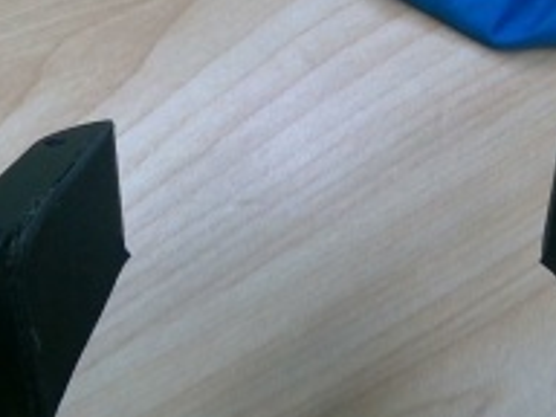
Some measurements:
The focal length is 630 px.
- Is it point (247, 357) or point (10, 308) that's closer to the camera? Reply in plain English.
- Point (10, 308) is closest.
- Quick one: depth of point (366, 149)? Reply in plain English.
- Looks like 0.159 m.
- In this picture, how far from the camera is point (540, 395)? Reply in plain English.
- Somewhere near 0.134 m.
- Okay, how far behind point (514, 348) does point (198, 27) sit? Reply in plain English.
- Close to 0.037 m.
- what is distance of point (149, 346) to the camera
Reply in plain English.
- Roughly 0.139 m.
